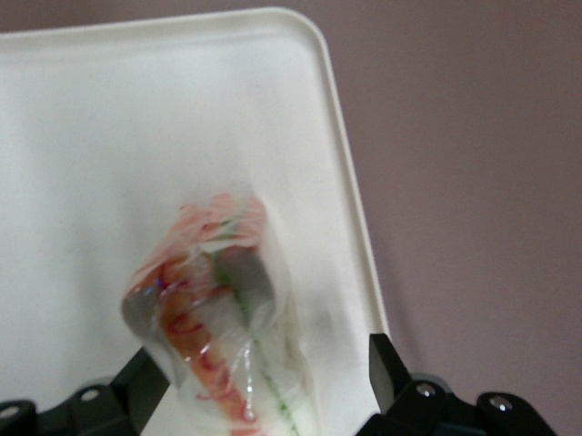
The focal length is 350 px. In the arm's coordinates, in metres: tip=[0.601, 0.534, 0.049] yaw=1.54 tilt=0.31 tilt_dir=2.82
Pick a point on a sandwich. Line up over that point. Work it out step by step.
Sandwich: pixel (218, 309)
Where the gripper would land: (273, 338)
Offset right in the picture ≈ -0.020 m
Offset up in the picture ≈ 0.015 m
Picture right, in the arm's axes = (cos(yaw), sin(yaw)) = (cos(1.54), sin(1.54)) = (0.031, 1.000)
Picture up, in the arm's axes = (-sin(yaw), cos(yaw)) = (-1.000, 0.031)
Move = offset right × picture right + offset up × picture up = -0.020 × (0.031, 1.000) + 0.015 × (-1.000, 0.031) = (-0.016, -0.020) m
Goal = tip + move = (0.601, 0.534) + (-0.016, -0.020) = (0.585, 0.514) m
Distance to move = √((-0.016)² + (-0.020)²) = 0.026 m
Lined up already (within 0.02 m)? 0.026 ≥ 0.02, so no
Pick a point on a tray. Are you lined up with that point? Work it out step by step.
Tray: pixel (109, 118)
Where the gripper would land: (273, 338)
Offset right in the picture ≈ -0.100 m
Offset up in the picture ≈ 0.125 m
Picture right, in the arm's axes = (cos(yaw), sin(yaw)) = (cos(1.54), sin(1.54)) = (0.031, 1.000)
Picture up, in the arm's axes = (-sin(yaw), cos(yaw)) = (-1.000, 0.031)
Move = offset right × picture right + offset up × picture up = -0.100 × (0.031, 1.000) + 0.125 × (-1.000, 0.031) = (-0.128, -0.096) m
Goal = tip + move = (0.601, 0.534) + (-0.128, -0.096) = (0.473, 0.438) m
Distance to move = √((-0.128)² + (-0.096)²) = 0.160 m
Lined up (within 0.02 m)? 0.160 ≥ 0.02, so no
